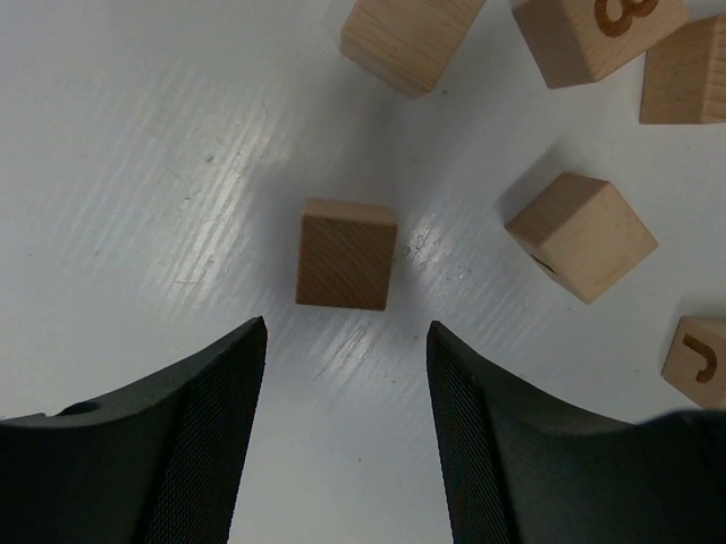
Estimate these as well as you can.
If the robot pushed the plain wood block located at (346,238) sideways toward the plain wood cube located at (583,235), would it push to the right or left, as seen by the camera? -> Right
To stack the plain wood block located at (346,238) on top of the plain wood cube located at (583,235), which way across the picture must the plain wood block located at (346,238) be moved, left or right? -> Right
